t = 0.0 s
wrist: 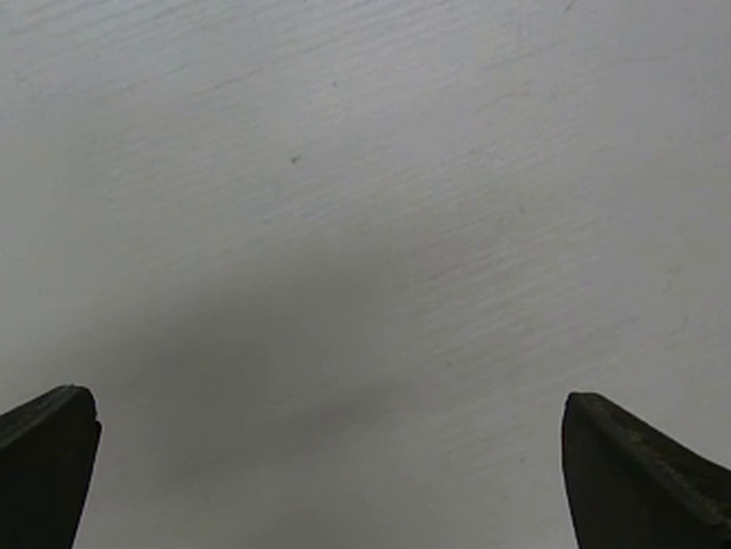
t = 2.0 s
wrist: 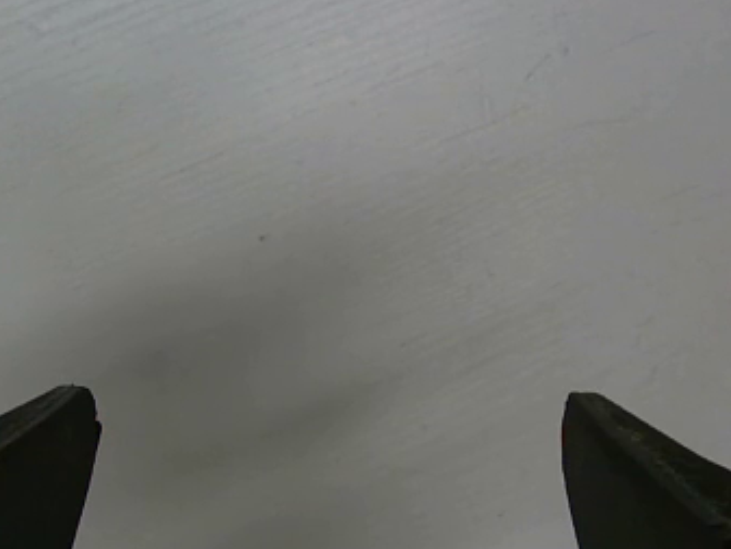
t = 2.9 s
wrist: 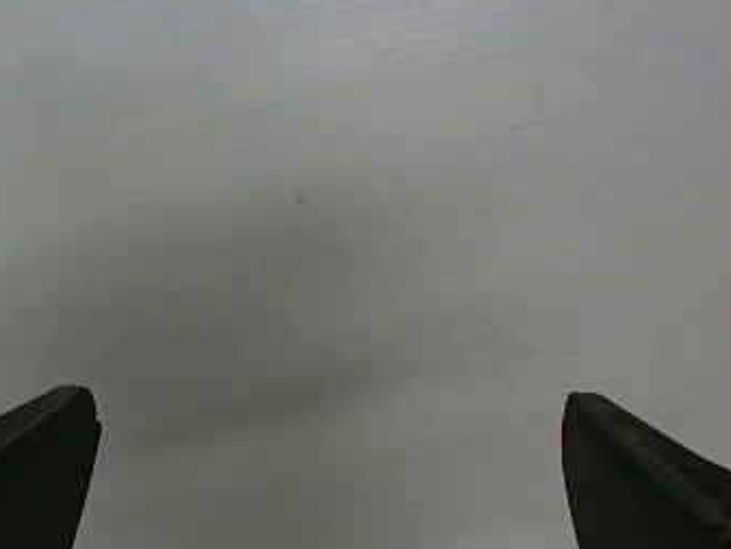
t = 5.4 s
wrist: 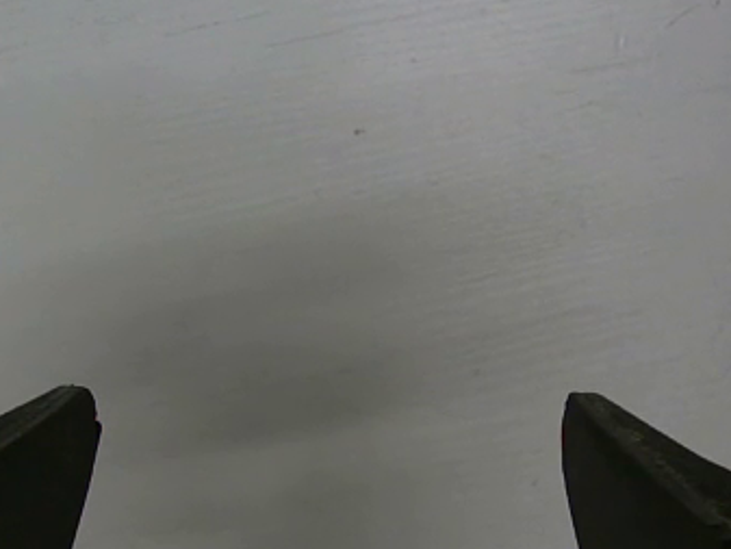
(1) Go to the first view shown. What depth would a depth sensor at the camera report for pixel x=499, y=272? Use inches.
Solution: The depth is 11.3 inches.
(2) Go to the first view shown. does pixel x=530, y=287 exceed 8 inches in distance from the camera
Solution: yep
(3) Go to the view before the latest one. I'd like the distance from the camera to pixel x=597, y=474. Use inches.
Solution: 5.0 inches, roughly.
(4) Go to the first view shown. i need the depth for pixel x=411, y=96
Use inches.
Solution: 10.6 inches or so.
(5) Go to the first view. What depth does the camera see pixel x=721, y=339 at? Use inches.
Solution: Its depth is about 12.0 inches.
